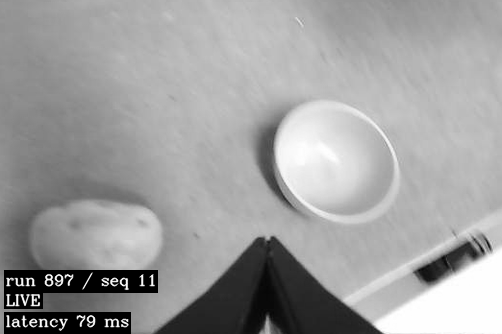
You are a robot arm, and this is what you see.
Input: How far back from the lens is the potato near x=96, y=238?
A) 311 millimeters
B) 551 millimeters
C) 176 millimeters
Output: A
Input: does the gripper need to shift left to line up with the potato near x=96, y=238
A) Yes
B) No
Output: A
